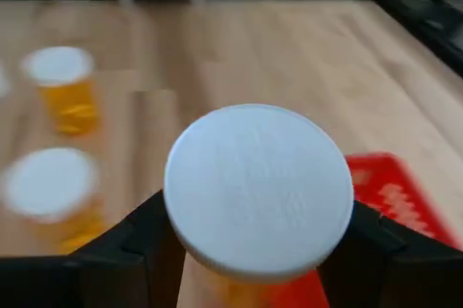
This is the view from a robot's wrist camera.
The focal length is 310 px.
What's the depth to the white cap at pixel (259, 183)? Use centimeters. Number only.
7.2

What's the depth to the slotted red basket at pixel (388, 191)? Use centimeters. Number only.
21.8

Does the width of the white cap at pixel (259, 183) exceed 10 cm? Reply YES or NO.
NO

